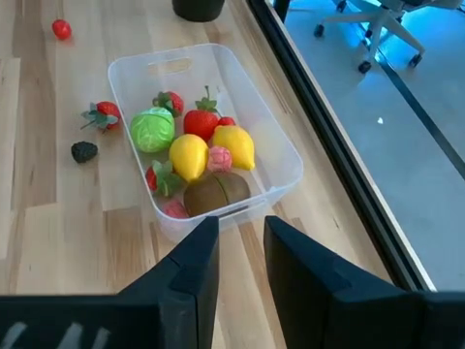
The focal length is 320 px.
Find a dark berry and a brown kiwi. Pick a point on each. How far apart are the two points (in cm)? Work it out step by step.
Dark berry: pixel (83, 151), depth: about 33.6 cm
Brown kiwi: pixel (217, 192), depth: about 30.1 cm
Difference in the image plane: about 14.9 cm
Depth difference = 33.6 - 30.1 = 3.5 cm
Distance = sqrt(difference in the image plane^2 + depth difference^2) = sqrt(14.9^2 + 3.5^2) = 15.3 cm
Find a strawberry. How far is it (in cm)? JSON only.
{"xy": [101, 116], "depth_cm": 35.2}
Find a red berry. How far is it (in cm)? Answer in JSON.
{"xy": [61, 30], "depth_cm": 42.8}
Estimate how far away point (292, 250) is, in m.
0.077
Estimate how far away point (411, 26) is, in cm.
214.9
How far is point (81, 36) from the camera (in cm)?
45.2
